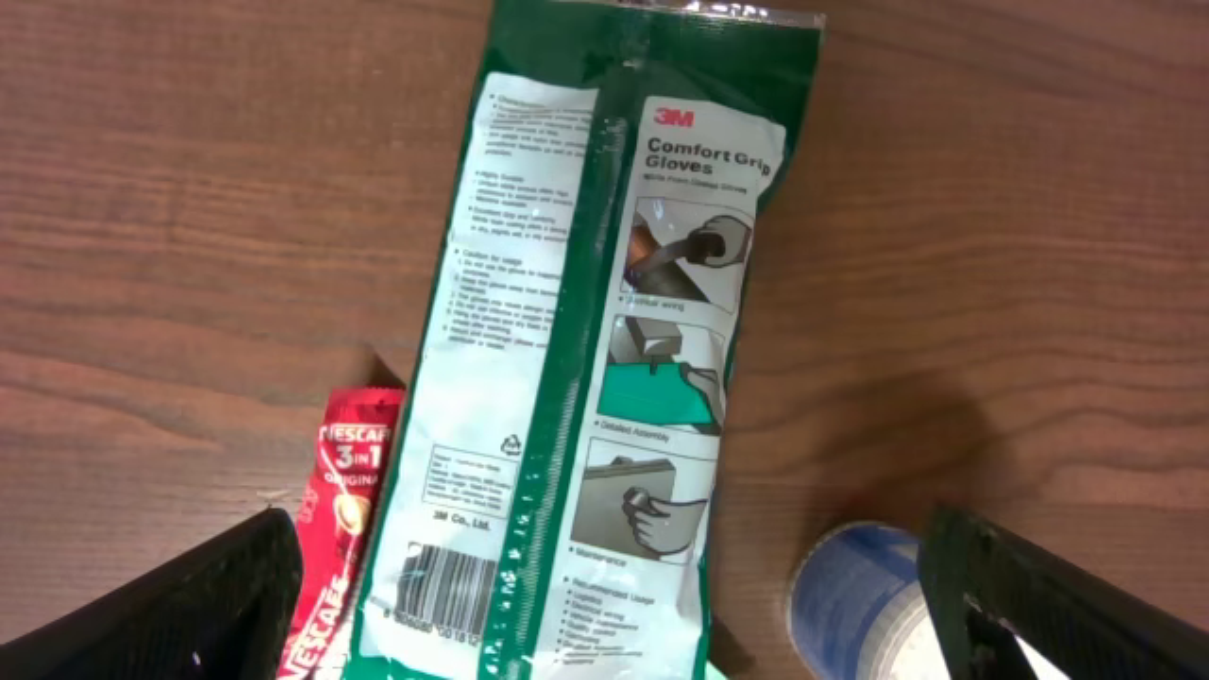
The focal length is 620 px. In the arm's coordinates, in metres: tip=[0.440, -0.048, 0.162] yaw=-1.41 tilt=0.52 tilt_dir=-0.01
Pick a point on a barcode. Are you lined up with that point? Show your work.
Barcode: pixel (446, 578)
Spot straight below the gripper: (564, 458)
Offset right in the image ≈ -0.043 m
Offset up in the image ≈ -0.046 m
Image right, in the arm's axes = (cos(yaw), sin(yaw)) = (cos(-1.41), sin(-1.41)) = (0.160, -0.987)
Image up, in the arm's axes = (-sin(yaw), cos(yaw)) = (0.987, 0.160)
Move = offset right · image right + offset up · image up = -0.043 · (0.160, -0.987) + (-0.046) · (0.987, 0.160) = (-0.052, 0.035) m
Target = tip + move = (0.440, -0.048) + (-0.052, 0.035) = (0.388, -0.013) m
Length of the move = √((-0.052)² + 0.035²) = 0.063 m
Lined up (within 0.02 m)? 0.063 ≥ 0.02, so no
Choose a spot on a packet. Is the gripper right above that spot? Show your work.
Packet: pixel (535, 575)
Spot straight below the gripper: (564, 458)
Offset right in the image ≈ -0.010 m
Offset up in the image ≈ -0.042 m
Image right, in the arm's axes = (cos(yaw), sin(yaw)) = (cos(-1.41), sin(-1.41)) = (0.160, -0.987)
Image up, in the arm's axes = (-sin(yaw), cos(yaw)) = (0.987, 0.160)
Move = offset right · image right + offset up · image up = -0.010 · (0.160, -0.987) + (-0.042) · (0.987, 0.160) = (-0.043, 0.003) m
Target = tip + move = (0.440, -0.048) + (-0.043, 0.003) = (0.397, -0.045) m
Length of the move = √((-0.043)² + 0.003²) = 0.043 m
Lined up (within 0.02 m)? 0.043 ≥ 0.02, so no
